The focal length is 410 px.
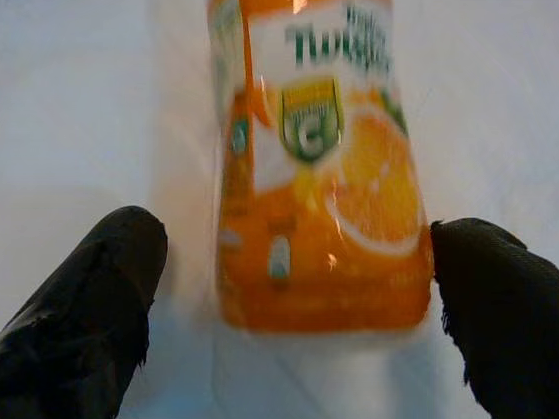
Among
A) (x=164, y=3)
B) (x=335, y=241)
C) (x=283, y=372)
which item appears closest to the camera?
(x=335, y=241)

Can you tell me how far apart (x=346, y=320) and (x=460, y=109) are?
114 mm

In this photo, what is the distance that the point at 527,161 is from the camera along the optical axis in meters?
0.16

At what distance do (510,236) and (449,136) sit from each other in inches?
3.13

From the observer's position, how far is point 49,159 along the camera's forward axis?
0.418 ft

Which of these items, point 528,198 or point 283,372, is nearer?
point 283,372

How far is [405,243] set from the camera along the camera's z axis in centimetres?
8.9

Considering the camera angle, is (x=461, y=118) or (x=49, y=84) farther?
(x=461, y=118)

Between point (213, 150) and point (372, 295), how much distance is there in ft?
0.26

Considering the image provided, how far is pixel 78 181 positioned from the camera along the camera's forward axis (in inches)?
5.01

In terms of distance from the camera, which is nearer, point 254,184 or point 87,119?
point 254,184

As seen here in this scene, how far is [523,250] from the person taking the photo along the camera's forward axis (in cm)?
8.0

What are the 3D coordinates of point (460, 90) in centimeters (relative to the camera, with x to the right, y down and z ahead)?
(7.3, -4.8, 16.6)

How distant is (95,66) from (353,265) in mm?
113

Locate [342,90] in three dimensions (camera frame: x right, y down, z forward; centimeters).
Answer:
(1.4, -2.7, 9.2)

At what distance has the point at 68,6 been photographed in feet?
0.46

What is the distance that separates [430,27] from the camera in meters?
0.17

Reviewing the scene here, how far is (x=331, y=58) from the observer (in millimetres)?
94

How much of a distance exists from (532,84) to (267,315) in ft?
0.53

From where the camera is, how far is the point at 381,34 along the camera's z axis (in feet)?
0.35

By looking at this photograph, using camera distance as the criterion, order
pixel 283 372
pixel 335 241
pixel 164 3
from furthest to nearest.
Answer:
pixel 164 3
pixel 283 372
pixel 335 241

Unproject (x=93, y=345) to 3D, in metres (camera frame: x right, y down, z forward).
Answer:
(-0.029, 0.021, 0.063)
